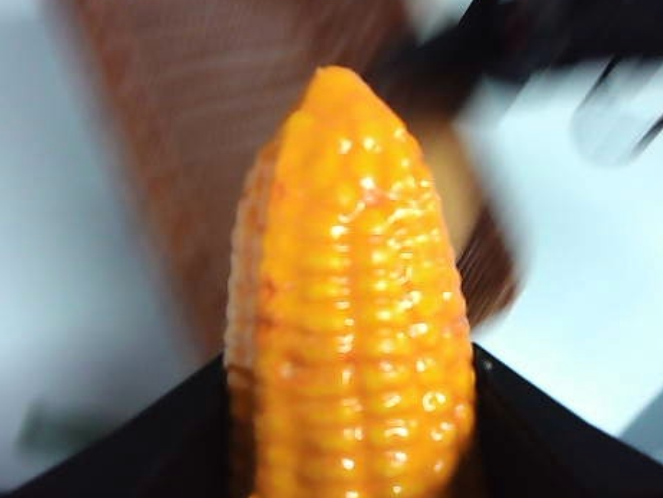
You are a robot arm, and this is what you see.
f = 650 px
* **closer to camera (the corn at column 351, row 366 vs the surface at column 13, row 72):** the corn at column 351, row 366
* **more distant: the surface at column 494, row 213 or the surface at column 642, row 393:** the surface at column 642, row 393
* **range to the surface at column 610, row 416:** 50.7 cm
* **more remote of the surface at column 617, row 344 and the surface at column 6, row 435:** the surface at column 617, row 344
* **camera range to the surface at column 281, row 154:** 10.6 cm
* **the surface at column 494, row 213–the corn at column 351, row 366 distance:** 24.4 cm
